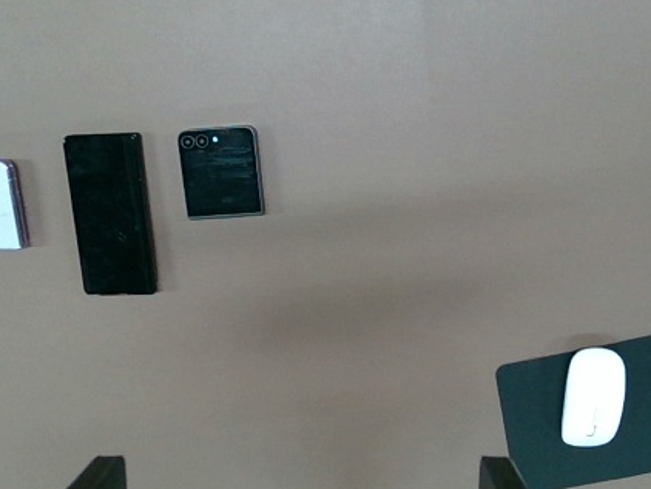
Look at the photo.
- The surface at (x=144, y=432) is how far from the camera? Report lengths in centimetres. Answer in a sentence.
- Measured from the camera, the surface at (x=144, y=432) is 64.8 centimetres away.
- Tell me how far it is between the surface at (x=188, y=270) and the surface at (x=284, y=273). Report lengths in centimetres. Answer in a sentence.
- The surface at (x=188, y=270) and the surface at (x=284, y=273) are 9.5 centimetres apart.
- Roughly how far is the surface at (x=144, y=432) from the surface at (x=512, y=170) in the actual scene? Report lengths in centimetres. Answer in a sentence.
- The vector from the surface at (x=144, y=432) to the surface at (x=512, y=170) has a length of 47.0 centimetres.
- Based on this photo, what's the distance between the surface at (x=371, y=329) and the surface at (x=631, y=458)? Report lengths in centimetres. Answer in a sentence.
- The surface at (x=371, y=329) and the surface at (x=631, y=458) sit about 32.1 centimetres from each other.
